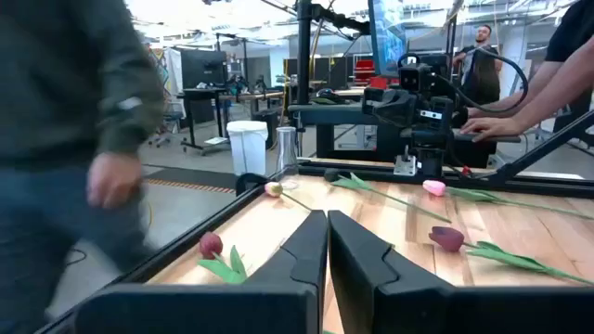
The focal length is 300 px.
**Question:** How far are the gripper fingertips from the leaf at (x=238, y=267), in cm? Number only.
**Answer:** 33.4

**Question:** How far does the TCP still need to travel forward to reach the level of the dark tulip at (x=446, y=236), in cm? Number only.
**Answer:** 28.7

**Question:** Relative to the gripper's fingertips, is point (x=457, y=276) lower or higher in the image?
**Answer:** lower

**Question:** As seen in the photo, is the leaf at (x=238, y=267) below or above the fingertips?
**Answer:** below

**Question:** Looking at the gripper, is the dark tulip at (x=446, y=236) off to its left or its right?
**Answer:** right

